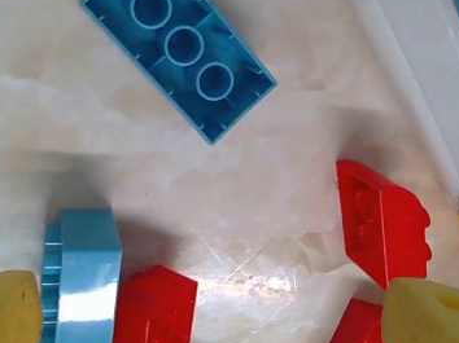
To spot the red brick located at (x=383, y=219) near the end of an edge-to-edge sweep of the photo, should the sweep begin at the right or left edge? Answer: left
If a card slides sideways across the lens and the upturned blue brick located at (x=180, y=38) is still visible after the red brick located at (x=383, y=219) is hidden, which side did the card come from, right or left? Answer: right
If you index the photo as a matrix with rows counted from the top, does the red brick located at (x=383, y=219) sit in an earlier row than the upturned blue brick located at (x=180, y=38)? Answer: no
